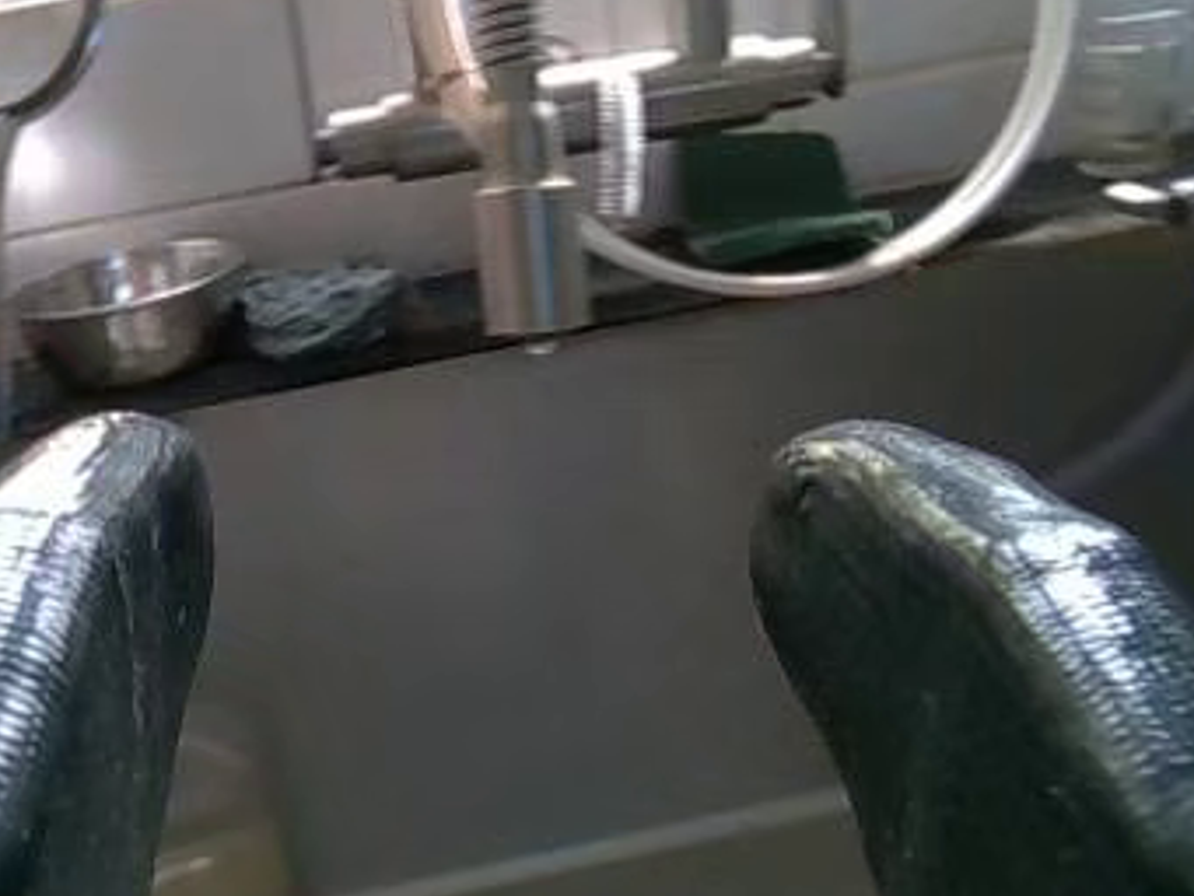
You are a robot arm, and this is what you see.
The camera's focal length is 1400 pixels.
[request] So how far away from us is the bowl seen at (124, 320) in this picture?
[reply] ~18.4 inches
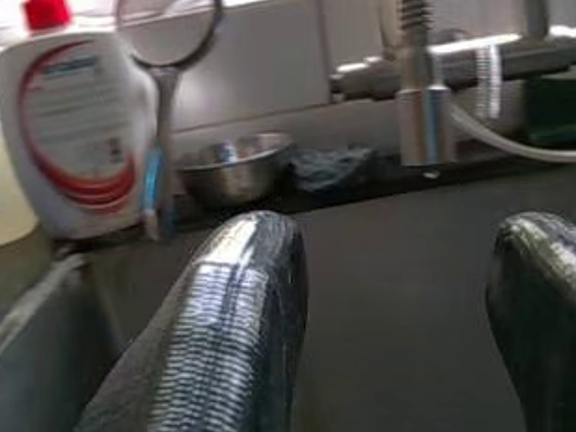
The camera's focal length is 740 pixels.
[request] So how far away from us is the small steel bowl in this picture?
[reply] ~19.0 inches
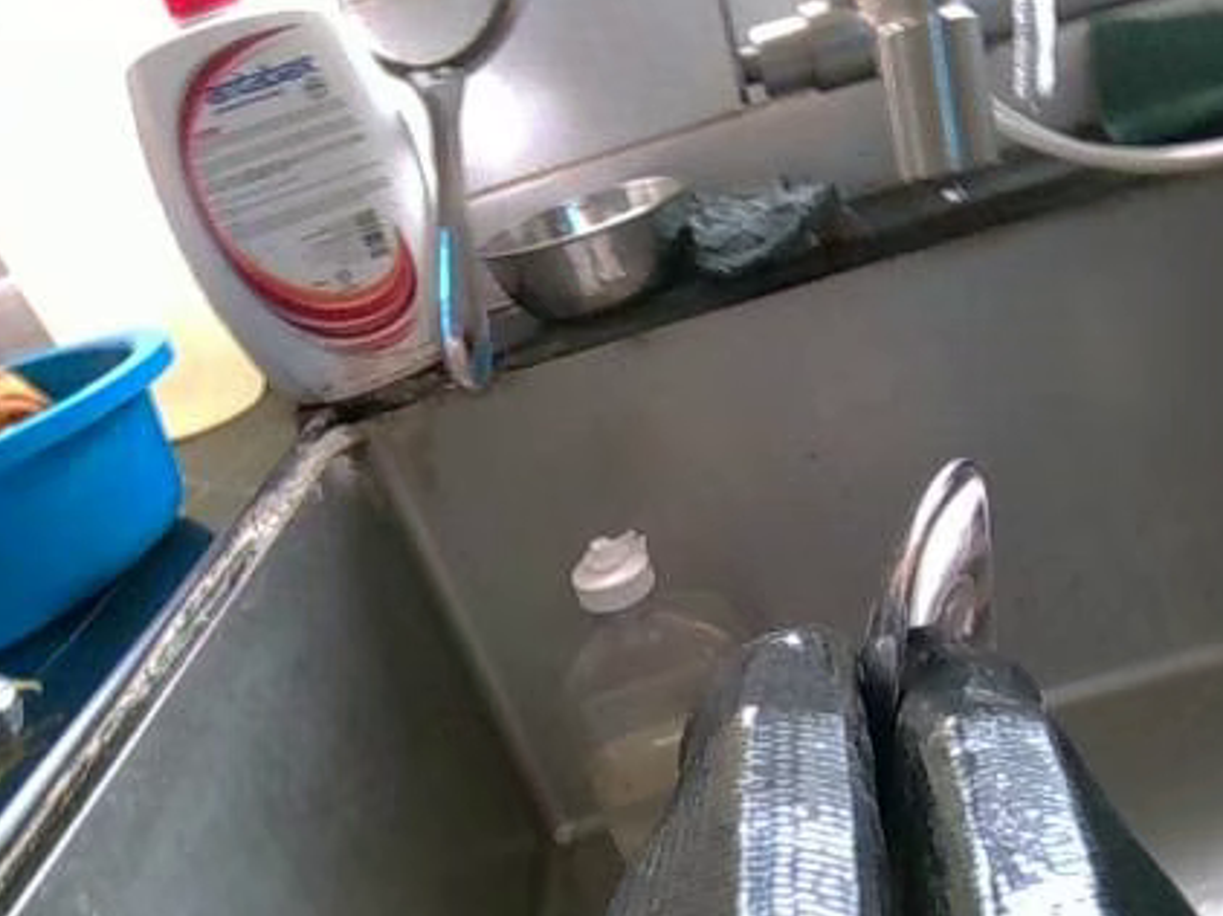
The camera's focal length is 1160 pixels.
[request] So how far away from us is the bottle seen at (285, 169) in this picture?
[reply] ~15.8 inches
